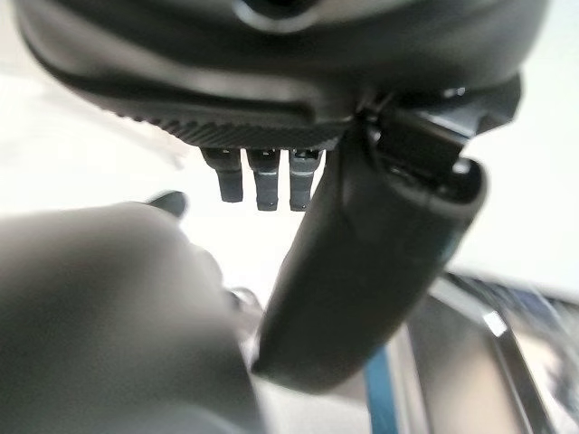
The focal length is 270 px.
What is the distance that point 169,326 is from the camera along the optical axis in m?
0.080

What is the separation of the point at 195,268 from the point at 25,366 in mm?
54

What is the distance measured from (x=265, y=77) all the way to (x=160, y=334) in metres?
0.070

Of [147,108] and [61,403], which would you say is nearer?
[147,108]

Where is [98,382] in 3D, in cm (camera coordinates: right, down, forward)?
(-6.2, 4.6, 8.3)

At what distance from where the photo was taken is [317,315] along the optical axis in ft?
0.249

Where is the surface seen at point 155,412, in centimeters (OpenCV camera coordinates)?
(-3.4, 4.1, 6.3)

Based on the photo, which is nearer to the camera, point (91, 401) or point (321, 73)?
point (321, 73)

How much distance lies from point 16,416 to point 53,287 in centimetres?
2.8

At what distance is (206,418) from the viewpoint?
2.74 inches

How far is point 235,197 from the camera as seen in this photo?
0.509 feet

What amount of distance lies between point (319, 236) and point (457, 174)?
3.1 cm

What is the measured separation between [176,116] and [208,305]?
0.065m

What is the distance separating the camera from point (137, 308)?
7.7 cm

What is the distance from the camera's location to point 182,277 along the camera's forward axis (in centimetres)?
9.5

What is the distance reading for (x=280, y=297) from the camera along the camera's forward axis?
0.080 meters

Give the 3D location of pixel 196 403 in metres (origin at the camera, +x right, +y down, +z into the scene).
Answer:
(-0.027, 0.044, 0.070)

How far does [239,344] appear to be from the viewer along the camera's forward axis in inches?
3.64

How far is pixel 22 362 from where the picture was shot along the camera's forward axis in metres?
0.071

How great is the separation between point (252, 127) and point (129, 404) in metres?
0.067

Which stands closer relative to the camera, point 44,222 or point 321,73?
point 321,73
